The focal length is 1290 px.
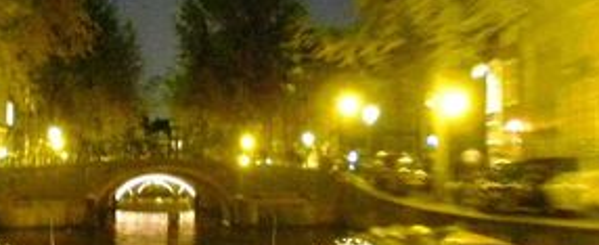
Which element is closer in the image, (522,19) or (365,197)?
(522,19)

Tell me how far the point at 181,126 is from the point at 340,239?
35891 mm

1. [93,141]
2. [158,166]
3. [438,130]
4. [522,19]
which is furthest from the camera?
[93,141]

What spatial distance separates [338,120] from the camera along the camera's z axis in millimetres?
57794

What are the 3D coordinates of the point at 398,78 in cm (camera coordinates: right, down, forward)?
(113, -50, 1483)

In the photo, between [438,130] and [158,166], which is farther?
[158,166]

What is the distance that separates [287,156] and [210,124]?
252 inches

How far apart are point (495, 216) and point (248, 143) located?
47.8 metres

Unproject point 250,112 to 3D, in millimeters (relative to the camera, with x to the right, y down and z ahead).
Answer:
(-2548, -539, 66581)

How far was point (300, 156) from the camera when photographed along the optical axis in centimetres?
6387

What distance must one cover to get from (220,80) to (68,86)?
9.29m

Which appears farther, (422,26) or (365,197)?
(365,197)

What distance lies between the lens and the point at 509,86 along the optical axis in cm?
4081

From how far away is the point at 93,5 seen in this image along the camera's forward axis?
5683cm

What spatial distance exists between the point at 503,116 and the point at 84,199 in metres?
18.3

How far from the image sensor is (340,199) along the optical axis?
48408 mm

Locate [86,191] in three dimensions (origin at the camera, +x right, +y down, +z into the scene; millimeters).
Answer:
(-8782, 2855, 52826)

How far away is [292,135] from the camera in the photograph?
68.5 m

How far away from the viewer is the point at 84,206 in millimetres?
51972

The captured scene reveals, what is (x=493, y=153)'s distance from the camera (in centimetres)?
4313

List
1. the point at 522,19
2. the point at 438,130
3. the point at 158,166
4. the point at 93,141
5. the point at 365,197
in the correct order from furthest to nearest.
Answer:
the point at 93,141 → the point at 158,166 → the point at 365,197 → the point at 438,130 → the point at 522,19

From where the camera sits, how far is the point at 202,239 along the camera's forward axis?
4408 centimetres

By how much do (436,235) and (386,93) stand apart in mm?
8098
